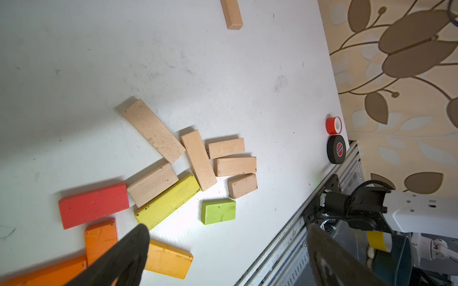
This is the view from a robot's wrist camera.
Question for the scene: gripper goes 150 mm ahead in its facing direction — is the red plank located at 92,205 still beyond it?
no
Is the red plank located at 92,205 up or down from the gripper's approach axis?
down
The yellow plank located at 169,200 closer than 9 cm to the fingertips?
no
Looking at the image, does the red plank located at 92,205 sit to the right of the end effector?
no
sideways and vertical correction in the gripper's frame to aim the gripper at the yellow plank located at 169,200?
left by 83 mm; down by 82 mm
